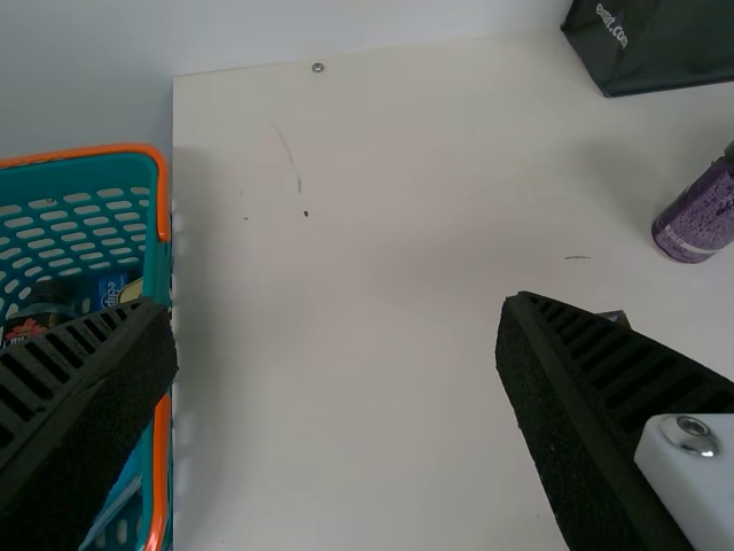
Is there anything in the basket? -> Yes, there are some items in it.
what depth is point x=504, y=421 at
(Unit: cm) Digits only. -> 34.3
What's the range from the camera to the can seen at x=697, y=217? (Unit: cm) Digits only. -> 36.5
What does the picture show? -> A gripper's two black, ridged fingers are open above a white surface, with a teal and orange basket on the left and a purple container and a dark bag on the right.
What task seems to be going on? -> It may be moving items between the table and the basket, though the gripper isn't visibly holding anything.
